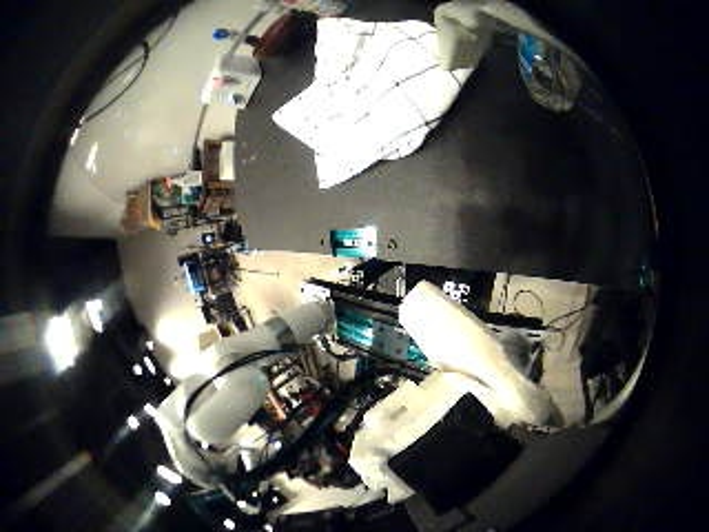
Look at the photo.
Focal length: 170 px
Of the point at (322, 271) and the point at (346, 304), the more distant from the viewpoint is the point at (322, 271).
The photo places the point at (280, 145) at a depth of one foot.
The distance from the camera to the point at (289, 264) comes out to six feet.
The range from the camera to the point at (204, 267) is eleven feet.
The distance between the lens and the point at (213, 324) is thirteen feet.
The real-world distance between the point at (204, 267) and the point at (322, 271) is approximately twelve feet.
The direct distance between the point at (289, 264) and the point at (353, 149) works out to six feet.
